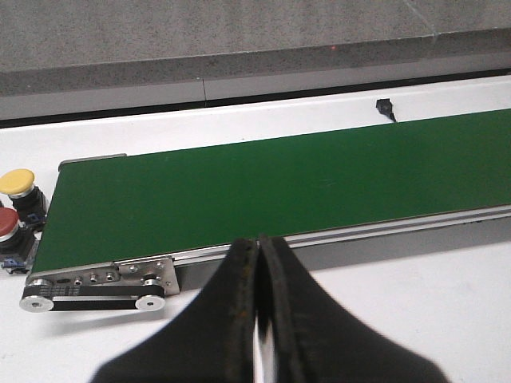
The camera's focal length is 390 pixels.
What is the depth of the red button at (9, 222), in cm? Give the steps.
Physical size ≈ 2.9 cm
Edges: (9, 208), (9, 235)
Size in pixels = 235 − 208 = 27 px
Depth = focal length × physical size ÷ size in pixels = 390 × 2.9 ÷ 27 = 41.9 cm
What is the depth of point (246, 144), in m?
0.482
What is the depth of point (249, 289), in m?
0.084
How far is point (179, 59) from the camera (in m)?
0.587
